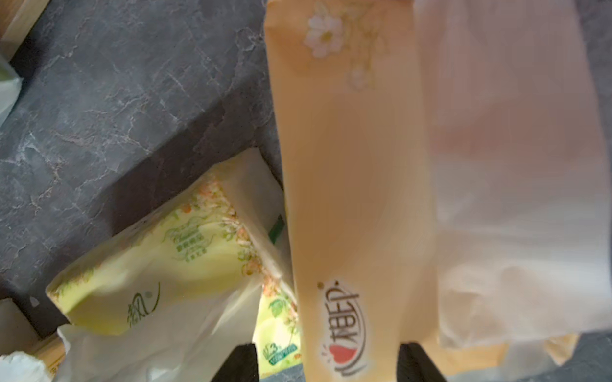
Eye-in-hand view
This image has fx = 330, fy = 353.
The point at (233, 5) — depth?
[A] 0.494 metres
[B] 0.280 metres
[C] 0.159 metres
[C] 0.159 metres
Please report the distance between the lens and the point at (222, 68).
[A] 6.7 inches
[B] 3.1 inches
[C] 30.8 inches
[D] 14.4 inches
[A] 6.7 inches
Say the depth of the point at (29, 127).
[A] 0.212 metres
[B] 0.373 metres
[A] 0.212 metres
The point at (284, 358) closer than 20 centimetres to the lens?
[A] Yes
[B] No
[A] Yes
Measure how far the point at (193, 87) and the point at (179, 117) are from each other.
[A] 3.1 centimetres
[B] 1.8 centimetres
[B] 1.8 centimetres
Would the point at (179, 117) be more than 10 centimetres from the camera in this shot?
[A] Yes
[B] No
[A] Yes
